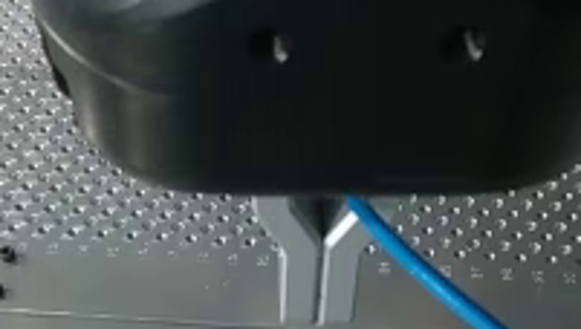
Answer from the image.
1. For this image, determine the depth of pixel column 128, row 235. [centimetres] Answer in a sentence.
It's about 58.5 cm away.
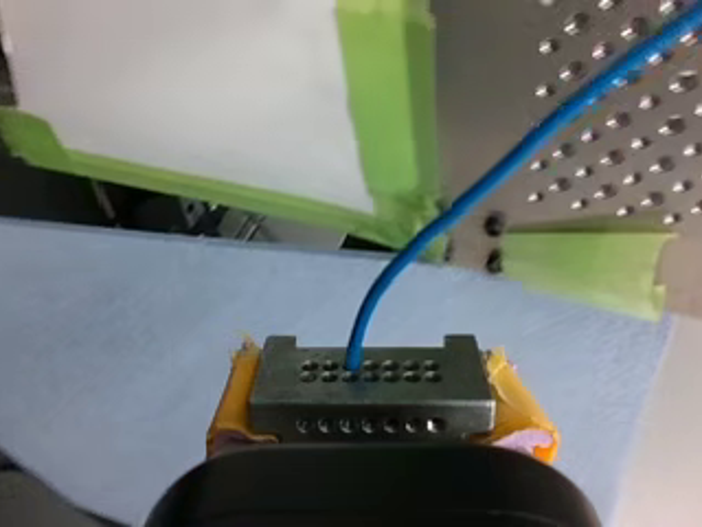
2. For this image, determine the depth of pixel column 676, row 418. [centimetres] Answer in a sentence.
It's about 49.5 cm away.
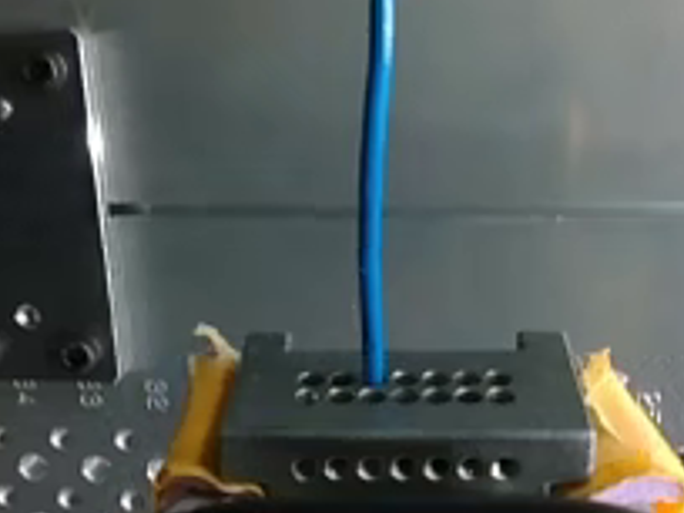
3. For this image, determine the depth of pixel column 487, row 296. [centimetres] Answer in a sentence.
It's about 27.1 cm away.
